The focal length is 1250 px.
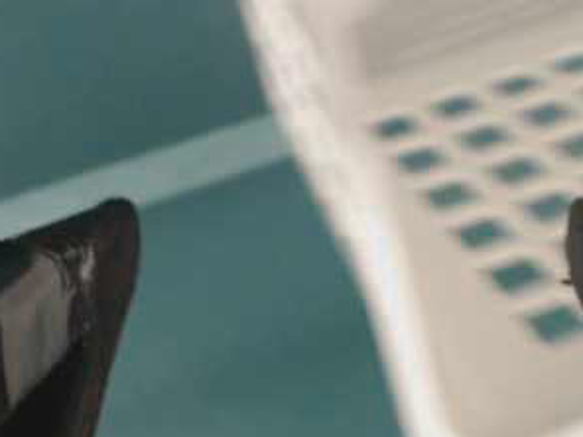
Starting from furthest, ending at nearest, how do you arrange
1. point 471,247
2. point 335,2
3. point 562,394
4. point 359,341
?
point 359,341, point 335,2, point 471,247, point 562,394

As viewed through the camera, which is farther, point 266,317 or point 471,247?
point 266,317

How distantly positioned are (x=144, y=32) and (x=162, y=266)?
0.203ft

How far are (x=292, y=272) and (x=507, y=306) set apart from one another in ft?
0.337

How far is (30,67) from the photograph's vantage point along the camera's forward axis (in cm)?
28.3

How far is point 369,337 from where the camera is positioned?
34.4 centimetres

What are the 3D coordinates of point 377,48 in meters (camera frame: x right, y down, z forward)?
(0.021, -0.041, 0.302)

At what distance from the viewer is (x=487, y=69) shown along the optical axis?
301 millimetres

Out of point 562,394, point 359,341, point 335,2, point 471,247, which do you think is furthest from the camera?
point 359,341

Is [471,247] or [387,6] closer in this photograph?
[471,247]

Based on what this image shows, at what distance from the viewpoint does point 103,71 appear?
0.288 metres

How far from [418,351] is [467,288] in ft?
0.155

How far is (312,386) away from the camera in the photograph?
1.135 feet

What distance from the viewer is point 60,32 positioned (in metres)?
0.281

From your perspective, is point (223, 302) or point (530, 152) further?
point (223, 302)

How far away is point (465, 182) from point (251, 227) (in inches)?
2.76

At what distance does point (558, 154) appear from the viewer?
0.879 ft

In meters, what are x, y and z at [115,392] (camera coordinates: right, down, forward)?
(-0.045, 0.045, 0.329)

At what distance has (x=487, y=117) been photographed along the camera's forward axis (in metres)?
0.285

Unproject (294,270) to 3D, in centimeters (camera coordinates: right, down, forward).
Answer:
(0.1, 1.4, 32.8)

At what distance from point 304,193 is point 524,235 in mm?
82

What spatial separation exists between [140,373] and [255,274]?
0.128 ft

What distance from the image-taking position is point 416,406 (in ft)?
0.653
